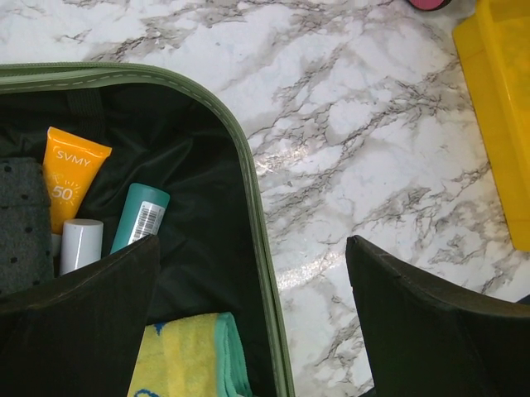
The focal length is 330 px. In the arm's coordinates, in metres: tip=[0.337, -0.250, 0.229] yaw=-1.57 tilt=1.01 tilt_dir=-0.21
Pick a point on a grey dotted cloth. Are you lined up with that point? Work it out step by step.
Grey dotted cloth: pixel (26, 260)
Spot straight below the gripper: (208, 239)
Error right in the picture ~ -0.133 m
Error up in the picture ~ -0.014 m
Picture right, in the arm's axes = (cos(yaw), sin(yaw)) = (cos(-1.57), sin(-1.57)) = (0.001, -1.000)
Picture up, in the arm's axes = (-sin(yaw), cos(yaw)) = (1.000, 0.001)
Move = error right * picture right + error up * picture up = -0.133 * (0.001, -1.000) + (-0.014) * (1.000, 0.001) = (-0.014, 0.133) m
New position = tip + move = (0.337, -0.250) + (-0.014, 0.133) = (0.323, -0.117) m
Distance to move = sqrt((-0.014)**2 + 0.133**2) = 0.134 m
Lined up (within 0.02 m)? 0.134 >= 0.02, so no
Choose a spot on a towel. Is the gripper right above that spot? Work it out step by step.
Towel: pixel (192, 356)
Spot straight below the gripper: (208, 239)
Error right in the picture ~ -0.013 m
Error up in the picture ~ -0.103 m
Picture right, in the arm's axes = (cos(yaw), sin(yaw)) = (cos(-1.57), sin(-1.57)) = (0.001, -1.000)
Picture up, in the arm's axes = (-sin(yaw), cos(yaw)) = (1.000, 0.001)
Move = error right * picture right + error up * picture up = -0.013 * (0.001, -1.000) + (-0.103) * (1.000, 0.001) = (-0.103, 0.013) m
New position = tip + move = (0.337, -0.250) + (-0.103, 0.013) = (0.234, -0.237) m
Distance to move = sqrt((-0.103)**2 + 0.013**2) = 0.104 m
Lined up (within 0.02 m)? 0.104 >= 0.02, so no
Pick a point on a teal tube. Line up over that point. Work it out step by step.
Teal tube: pixel (146, 202)
Spot straight below the gripper: (208, 239)
Error right in the picture ~ -0.055 m
Error up in the picture ~ 0.033 m
Picture right, in the arm's axes = (cos(yaw), sin(yaw)) = (cos(-1.57), sin(-1.57)) = (0.001, -1.000)
Picture up, in the arm's axes = (-sin(yaw), cos(yaw)) = (1.000, 0.001)
Move = error right * picture right + error up * picture up = -0.055 * (0.001, -1.000) + 0.033 * (1.000, 0.001) = (0.033, 0.055) m
New position = tip + move = (0.337, -0.250) + (0.033, 0.055) = (0.370, -0.195) m
Distance to move = sqrt(0.033**2 + 0.055**2) = 0.064 m
Already lined up (within 0.02 m)? 0.064 >= 0.02, so no
